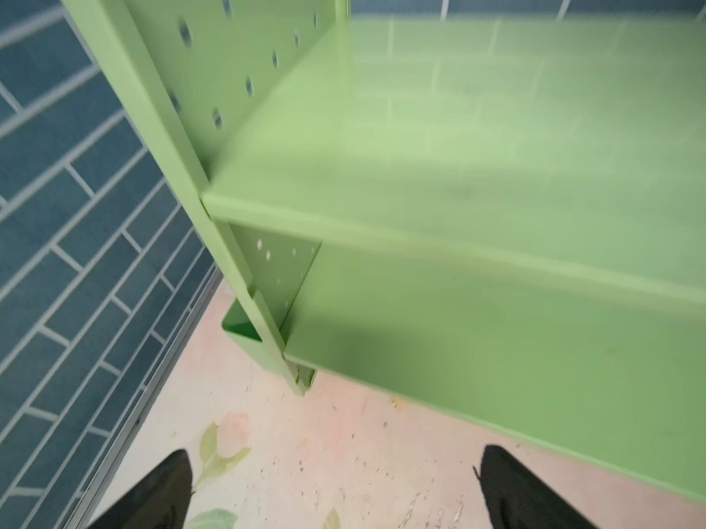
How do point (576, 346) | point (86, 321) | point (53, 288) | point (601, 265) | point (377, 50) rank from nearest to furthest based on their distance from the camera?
1. point (601, 265)
2. point (377, 50)
3. point (576, 346)
4. point (53, 288)
5. point (86, 321)

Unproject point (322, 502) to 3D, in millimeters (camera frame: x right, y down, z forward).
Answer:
(-30, 218, 274)

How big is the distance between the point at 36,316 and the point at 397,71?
15.28 inches

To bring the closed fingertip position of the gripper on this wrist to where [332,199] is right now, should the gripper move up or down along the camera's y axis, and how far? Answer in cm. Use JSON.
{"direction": "up", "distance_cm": 8.0}

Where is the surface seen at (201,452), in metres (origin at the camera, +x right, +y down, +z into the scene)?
(-0.168, 0.195, 0.304)

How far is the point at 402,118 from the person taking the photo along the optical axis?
0.475 feet

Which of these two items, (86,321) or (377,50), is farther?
(86,321)

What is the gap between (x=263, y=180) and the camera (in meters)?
0.123

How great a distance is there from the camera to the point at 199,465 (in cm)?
29.6

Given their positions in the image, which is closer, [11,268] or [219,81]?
[219,81]

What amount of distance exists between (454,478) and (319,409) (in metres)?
0.151

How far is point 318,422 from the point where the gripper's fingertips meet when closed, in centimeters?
25.5

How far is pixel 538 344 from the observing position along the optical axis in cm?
23.3

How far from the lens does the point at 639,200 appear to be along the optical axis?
0.344 feet

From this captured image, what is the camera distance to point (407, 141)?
0.133m

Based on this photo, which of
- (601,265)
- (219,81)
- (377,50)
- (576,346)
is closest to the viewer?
(601,265)

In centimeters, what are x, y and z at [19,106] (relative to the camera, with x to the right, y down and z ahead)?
(-29.2, -12.9, 25.3)

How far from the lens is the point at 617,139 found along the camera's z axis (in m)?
0.125

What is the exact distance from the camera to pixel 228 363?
1.204 ft

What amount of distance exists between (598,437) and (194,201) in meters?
0.268

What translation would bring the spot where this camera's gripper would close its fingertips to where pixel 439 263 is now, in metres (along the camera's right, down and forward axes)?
(0.035, -0.058, 0.012)

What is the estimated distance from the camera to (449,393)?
0.702 ft

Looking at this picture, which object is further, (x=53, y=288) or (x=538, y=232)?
(x=53, y=288)

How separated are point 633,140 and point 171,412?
442 mm

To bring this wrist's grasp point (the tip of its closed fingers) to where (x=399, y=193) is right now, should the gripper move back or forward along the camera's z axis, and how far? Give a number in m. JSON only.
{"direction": "forward", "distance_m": 0.024}

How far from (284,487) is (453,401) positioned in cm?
19.8

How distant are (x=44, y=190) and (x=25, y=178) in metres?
0.016
